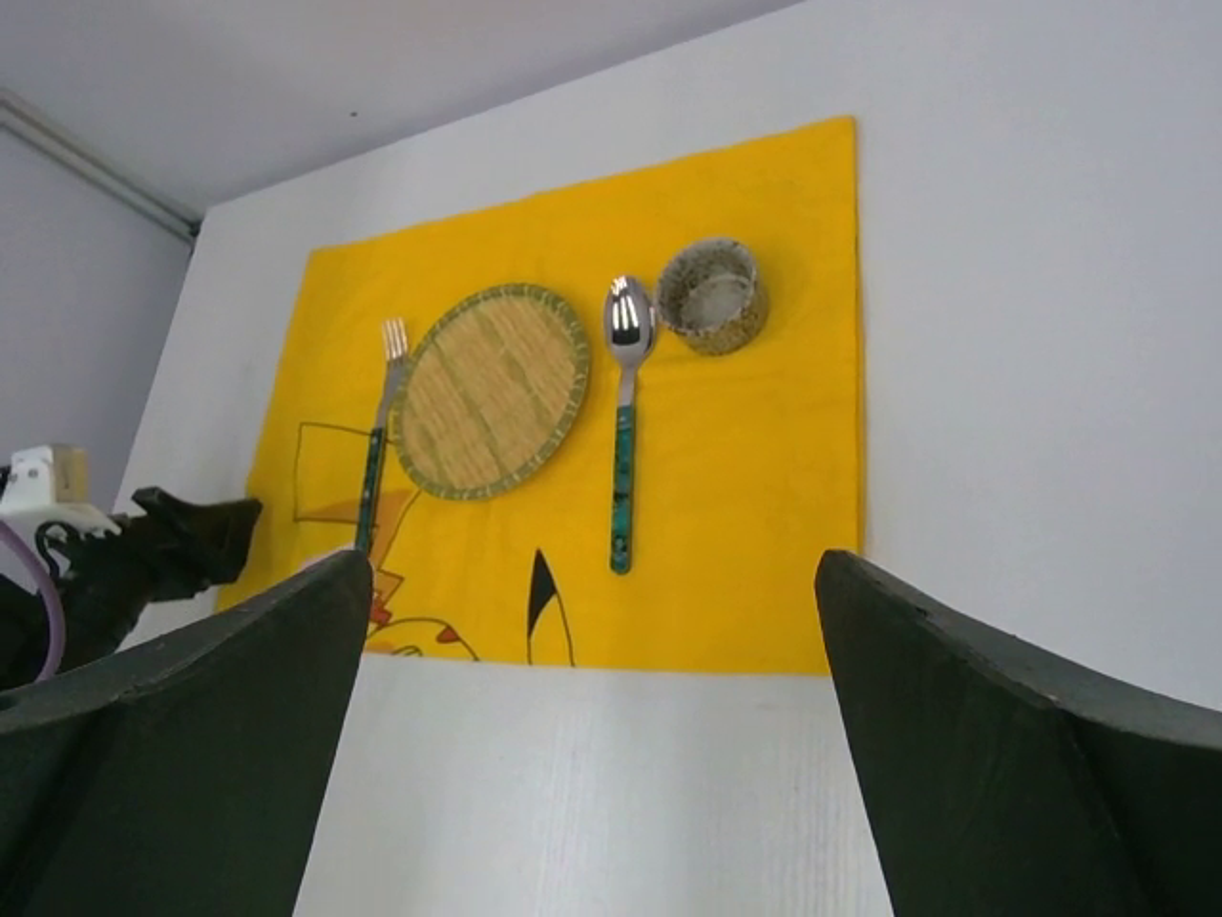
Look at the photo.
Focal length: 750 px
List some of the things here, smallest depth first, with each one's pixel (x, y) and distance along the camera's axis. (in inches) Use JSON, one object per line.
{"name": "yellow placemat", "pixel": [751, 461], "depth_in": 18.4}
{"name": "gray cup", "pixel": [711, 293], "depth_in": 20.3}
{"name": "silver spoon", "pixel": [629, 312], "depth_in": 20.7}
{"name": "round woven plate", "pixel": [495, 386], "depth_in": 22.9}
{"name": "silver fork", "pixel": [394, 335], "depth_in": 26.0}

